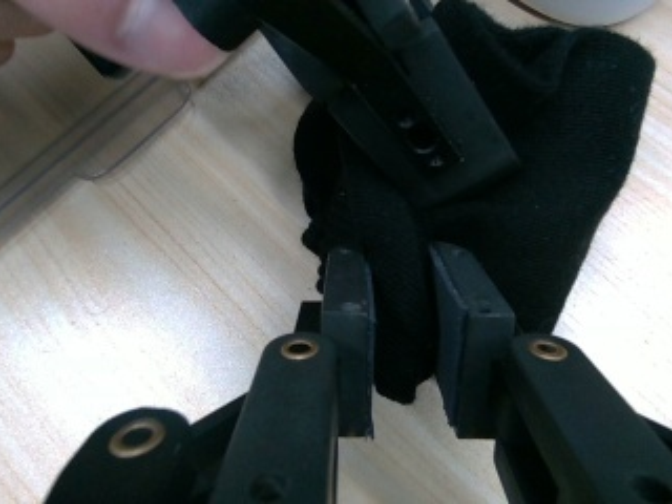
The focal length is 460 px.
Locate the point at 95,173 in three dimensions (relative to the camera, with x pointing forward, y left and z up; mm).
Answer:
(141, 72, 24)

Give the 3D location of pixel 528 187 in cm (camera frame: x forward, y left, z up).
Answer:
(8.6, -3.7, 1.2)

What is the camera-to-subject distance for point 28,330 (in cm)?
12.7

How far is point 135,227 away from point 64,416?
0.053 meters

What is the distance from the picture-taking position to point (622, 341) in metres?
0.118

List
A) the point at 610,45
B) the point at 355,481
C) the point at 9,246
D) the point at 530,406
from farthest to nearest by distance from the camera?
the point at 9,246
the point at 355,481
the point at 610,45
the point at 530,406

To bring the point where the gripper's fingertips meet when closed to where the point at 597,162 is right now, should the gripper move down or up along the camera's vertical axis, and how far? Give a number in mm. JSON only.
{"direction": "up", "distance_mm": 23}

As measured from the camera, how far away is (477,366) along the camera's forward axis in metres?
0.071

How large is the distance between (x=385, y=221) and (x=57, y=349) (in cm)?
9.7

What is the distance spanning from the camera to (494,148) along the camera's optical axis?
8.4 centimetres

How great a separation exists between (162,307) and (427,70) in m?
0.093

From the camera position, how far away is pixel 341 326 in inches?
2.75

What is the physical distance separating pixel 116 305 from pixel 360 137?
85mm

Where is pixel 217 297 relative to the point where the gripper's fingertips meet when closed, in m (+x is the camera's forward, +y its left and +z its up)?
(0.016, 0.047, -0.006)

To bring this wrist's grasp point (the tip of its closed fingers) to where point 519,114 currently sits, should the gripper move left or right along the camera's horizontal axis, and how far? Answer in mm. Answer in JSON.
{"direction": "right", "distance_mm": 21}

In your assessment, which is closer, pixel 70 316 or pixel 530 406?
pixel 530 406

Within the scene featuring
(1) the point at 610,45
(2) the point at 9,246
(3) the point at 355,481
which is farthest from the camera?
(2) the point at 9,246

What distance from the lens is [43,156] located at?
14.1cm

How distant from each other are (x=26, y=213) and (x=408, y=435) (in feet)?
0.412

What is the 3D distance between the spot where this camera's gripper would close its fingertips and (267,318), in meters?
0.037

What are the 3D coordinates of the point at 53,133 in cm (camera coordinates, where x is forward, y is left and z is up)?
(14.5, 8.7, 3.7)

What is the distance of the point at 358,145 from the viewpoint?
94 millimetres

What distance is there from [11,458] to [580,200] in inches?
5.71

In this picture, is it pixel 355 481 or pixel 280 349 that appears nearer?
pixel 280 349

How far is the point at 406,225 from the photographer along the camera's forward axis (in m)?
0.090

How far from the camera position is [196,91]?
0.489 ft
